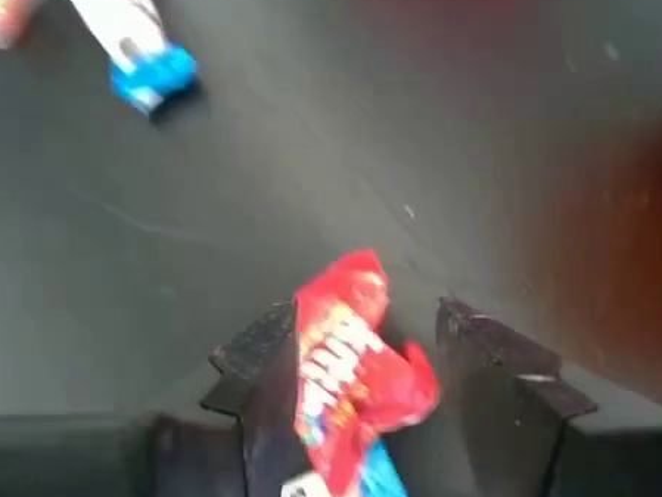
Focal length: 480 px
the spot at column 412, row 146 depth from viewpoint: 7.7 inches.
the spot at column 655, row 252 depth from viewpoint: 7.2 inches.
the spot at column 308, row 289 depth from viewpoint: 6.6 inches.
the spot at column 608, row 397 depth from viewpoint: 2.5 inches.
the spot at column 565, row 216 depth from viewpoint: 7.4 inches.
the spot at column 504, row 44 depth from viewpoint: 8.0 inches.
